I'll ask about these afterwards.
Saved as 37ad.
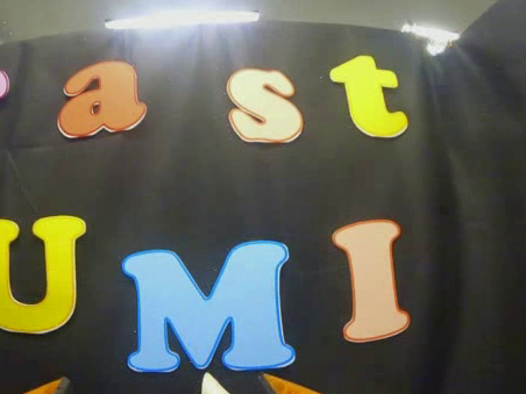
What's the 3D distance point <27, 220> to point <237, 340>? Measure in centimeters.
55.9 cm
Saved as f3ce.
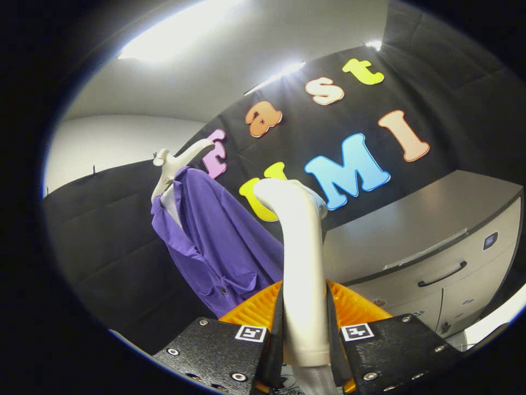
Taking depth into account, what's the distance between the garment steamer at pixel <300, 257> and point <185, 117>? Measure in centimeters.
354.6 cm
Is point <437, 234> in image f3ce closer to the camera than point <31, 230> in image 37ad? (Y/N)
Y
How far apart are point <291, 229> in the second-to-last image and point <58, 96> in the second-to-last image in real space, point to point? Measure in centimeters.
68.4 cm
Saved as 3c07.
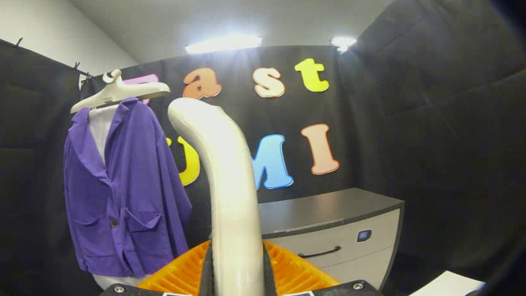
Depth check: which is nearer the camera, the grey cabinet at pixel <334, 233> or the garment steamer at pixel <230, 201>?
The garment steamer
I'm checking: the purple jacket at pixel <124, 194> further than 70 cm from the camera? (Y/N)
N
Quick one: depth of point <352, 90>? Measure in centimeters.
107.5 cm
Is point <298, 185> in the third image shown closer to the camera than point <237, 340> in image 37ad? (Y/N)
N
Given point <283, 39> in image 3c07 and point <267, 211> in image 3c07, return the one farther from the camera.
Point <283, 39> in image 3c07
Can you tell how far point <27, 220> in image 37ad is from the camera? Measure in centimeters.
74.2 cm
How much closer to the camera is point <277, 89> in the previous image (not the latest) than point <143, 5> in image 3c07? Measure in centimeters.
81.0 cm
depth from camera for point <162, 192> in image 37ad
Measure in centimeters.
81.5 cm
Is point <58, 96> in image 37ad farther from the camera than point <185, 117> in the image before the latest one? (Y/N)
N
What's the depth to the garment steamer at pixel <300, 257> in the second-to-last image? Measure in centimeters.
12.0 cm
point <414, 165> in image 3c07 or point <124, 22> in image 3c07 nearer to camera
Point <414, 165> in image 3c07
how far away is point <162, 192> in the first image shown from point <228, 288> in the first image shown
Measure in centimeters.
28.0 cm
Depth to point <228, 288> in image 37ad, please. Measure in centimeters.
76.0 cm
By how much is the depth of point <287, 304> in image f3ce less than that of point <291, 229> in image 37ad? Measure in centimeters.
71.0 cm
